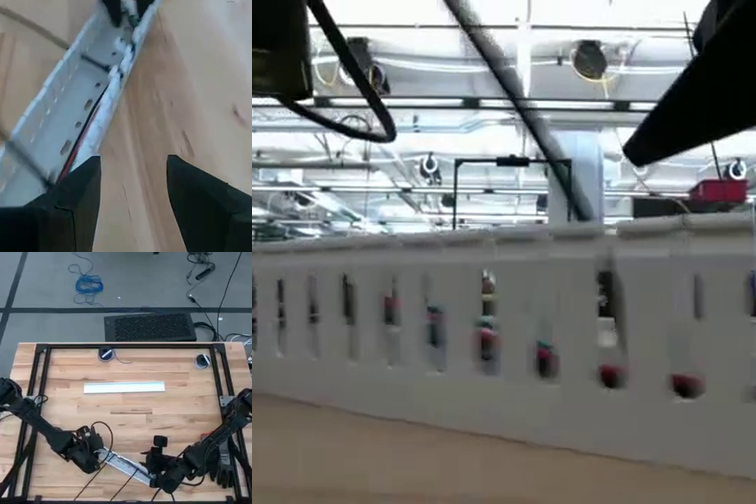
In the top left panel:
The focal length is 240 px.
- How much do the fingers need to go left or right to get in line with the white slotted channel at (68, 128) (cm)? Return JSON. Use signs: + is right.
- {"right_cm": -4.9}
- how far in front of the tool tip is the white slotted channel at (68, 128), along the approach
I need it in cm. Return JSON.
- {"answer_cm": 10.1}
